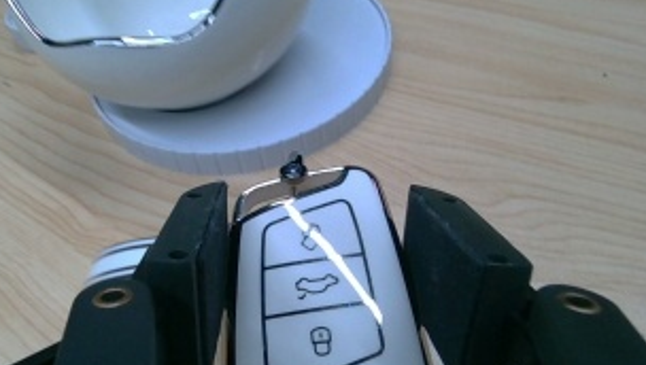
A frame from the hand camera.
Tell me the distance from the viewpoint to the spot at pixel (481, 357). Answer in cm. 7.8 centimeters
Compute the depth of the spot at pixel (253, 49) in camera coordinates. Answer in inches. 7.4 inches
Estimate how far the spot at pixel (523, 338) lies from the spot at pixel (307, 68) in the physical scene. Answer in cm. 19.0 centimeters
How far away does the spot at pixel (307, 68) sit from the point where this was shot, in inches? 9.4 inches
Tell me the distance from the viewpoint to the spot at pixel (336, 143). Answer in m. 0.226 meters
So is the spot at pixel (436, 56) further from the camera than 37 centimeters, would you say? nope
